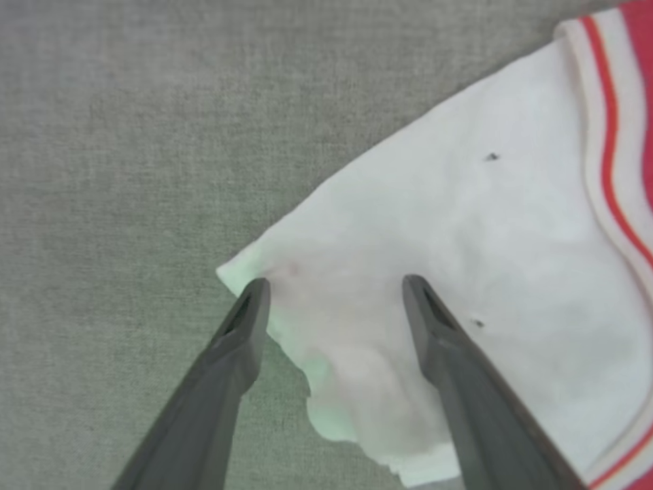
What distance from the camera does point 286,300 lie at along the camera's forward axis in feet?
0.368

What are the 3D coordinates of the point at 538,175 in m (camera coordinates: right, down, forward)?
(0.065, -0.021, 0.099)

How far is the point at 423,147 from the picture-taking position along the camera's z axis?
0.327 ft

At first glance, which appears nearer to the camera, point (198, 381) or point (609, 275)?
point (198, 381)

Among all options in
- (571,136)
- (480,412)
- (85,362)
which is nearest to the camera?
(480,412)

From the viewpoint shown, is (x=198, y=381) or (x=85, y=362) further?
(x=85, y=362)

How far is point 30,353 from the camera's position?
0.421 feet

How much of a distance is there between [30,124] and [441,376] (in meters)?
0.145

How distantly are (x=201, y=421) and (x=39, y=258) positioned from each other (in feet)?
0.331

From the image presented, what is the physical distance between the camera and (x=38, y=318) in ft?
0.410

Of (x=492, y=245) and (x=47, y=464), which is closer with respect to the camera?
(x=492, y=245)

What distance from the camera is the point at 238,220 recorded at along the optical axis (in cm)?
11.2

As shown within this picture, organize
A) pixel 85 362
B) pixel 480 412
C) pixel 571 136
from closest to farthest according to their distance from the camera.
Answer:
1. pixel 480 412
2. pixel 571 136
3. pixel 85 362

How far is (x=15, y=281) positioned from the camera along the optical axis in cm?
12.3

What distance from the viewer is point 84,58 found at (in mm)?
103

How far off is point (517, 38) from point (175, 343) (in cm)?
14.9

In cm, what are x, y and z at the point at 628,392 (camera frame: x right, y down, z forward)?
(10.0, 4.9, 10.5)

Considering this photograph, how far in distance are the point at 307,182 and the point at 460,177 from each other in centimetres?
4.7

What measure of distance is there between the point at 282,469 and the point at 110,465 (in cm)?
6.9

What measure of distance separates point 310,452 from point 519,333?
0.087 meters

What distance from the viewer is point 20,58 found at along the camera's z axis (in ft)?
0.340

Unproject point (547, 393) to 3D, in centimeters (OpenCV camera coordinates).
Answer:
(7.2, 4.8, 10.6)

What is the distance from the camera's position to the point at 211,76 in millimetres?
103
